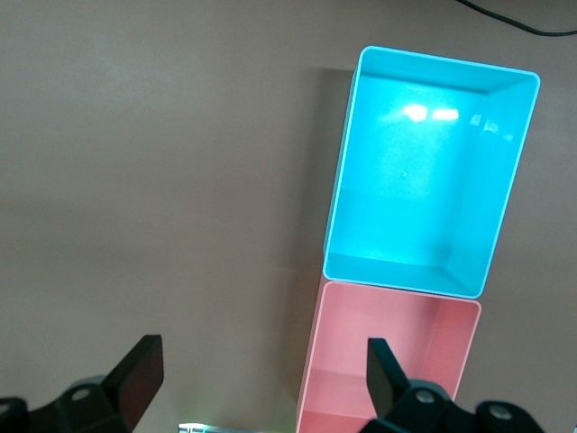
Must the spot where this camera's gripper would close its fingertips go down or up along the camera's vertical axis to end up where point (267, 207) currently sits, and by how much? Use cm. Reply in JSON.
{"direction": "up", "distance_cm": 7.8}

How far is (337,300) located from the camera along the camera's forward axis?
2.029 feet

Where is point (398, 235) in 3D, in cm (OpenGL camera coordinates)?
(18.6, -3.1, -60.1)

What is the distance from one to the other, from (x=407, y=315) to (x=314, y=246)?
212mm

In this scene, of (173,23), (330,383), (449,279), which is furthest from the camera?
(330,383)

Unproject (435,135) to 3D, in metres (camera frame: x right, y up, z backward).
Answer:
(0.235, 0.134, -0.566)

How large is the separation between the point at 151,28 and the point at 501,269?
2.307ft

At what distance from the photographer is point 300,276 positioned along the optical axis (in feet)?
2.01

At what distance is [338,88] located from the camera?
0.55 metres

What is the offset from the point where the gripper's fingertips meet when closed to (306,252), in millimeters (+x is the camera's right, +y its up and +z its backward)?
(39, 1, -439)

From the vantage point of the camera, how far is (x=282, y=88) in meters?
0.55

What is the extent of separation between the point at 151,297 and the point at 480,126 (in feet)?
2.06

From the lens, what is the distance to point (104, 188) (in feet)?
1.90

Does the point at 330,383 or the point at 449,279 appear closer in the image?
the point at 449,279

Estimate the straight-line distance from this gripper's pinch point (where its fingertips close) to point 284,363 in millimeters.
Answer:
528

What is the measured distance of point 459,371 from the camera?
54.5cm

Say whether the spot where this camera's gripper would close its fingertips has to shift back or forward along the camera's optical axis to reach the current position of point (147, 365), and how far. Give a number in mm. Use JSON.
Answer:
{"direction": "back", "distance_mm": 29}

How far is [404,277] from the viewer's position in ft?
1.80

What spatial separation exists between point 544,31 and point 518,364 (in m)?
0.58

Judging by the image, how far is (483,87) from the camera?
530 millimetres

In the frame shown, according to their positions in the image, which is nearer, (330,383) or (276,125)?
(276,125)

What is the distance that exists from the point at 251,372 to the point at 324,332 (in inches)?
6.25

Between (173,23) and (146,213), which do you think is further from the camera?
(146,213)

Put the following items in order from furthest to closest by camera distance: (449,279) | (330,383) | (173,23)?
1. (330,383)
2. (449,279)
3. (173,23)

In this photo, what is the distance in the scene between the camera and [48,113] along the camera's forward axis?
553 mm

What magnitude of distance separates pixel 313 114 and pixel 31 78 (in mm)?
447

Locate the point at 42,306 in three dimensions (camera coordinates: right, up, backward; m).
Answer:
(-0.446, -0.159, -0.621)
